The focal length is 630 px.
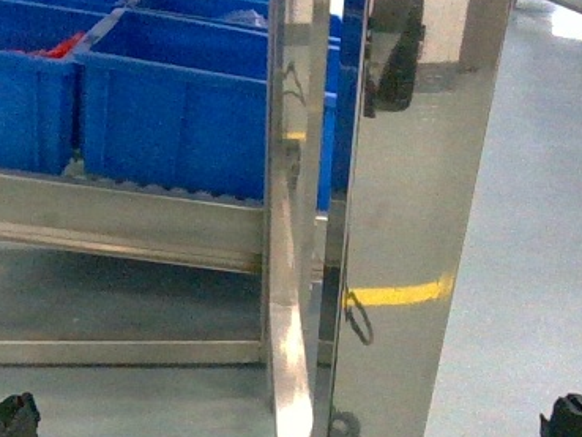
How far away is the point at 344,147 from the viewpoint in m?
0.20

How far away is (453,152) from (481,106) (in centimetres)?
1.5

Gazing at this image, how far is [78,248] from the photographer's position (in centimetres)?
87.6

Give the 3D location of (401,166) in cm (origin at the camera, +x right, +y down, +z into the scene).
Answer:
(3.2, -1.5, 19.3)

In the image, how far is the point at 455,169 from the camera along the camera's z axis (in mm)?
194

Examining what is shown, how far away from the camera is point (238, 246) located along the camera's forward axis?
0.90 m

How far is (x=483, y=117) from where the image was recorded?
7.42 inches

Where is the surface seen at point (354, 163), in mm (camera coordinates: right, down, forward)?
(18, -16, 193)

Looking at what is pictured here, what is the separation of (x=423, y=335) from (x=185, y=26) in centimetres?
99.4

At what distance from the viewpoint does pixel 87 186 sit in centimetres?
83.5

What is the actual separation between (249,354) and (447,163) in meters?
0.78

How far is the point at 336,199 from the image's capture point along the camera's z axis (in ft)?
0.70

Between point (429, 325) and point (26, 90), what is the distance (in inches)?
29.14

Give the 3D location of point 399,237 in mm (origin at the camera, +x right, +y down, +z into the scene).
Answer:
(34, 7, 205)

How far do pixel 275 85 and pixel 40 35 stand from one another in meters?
0.59

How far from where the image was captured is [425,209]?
0.656 feet

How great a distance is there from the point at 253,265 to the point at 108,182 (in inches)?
9.34

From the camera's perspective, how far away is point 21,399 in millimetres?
92
